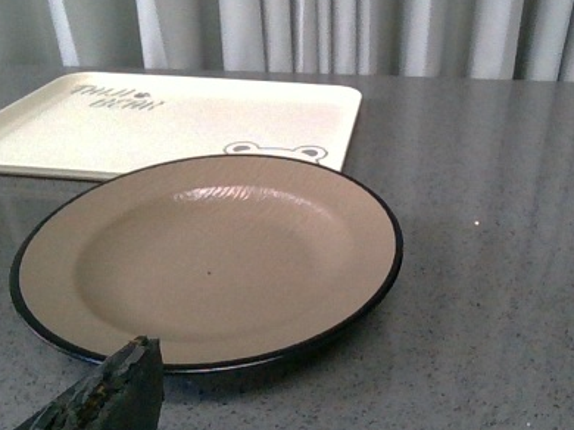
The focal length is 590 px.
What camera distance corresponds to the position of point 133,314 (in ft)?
1.130

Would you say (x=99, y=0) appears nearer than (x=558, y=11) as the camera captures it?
No

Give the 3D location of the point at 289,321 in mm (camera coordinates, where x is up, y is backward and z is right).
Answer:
(-55, -304, 2)

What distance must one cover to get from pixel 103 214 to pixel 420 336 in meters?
0.221

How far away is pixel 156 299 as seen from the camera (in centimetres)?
36.0

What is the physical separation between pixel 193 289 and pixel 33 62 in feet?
2.210

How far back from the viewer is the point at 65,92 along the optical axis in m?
0.752

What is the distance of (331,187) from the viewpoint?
412 millimetres

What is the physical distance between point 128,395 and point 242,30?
2.484 feet

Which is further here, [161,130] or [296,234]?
[161,130]

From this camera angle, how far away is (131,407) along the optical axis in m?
0.088

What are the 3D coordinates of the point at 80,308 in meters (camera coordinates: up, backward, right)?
(-0.049, -0.317, -0.108)

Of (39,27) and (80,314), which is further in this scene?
(39,27)

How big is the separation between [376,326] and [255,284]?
0.079 metres

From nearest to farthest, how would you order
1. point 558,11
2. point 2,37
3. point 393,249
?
1. point 393,249
2. point 558,11
3. point 2,37

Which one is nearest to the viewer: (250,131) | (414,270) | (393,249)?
(393,249)

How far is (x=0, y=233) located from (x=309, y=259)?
24.7 centimetres

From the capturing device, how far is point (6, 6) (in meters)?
0.852

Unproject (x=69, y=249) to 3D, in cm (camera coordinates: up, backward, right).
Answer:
(-2.1, -36.7, -13.0)

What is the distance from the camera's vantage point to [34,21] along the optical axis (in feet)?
2.846

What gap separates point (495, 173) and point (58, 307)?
38.8cm

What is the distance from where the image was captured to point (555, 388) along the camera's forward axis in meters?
0.301

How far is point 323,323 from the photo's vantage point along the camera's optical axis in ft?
0.948
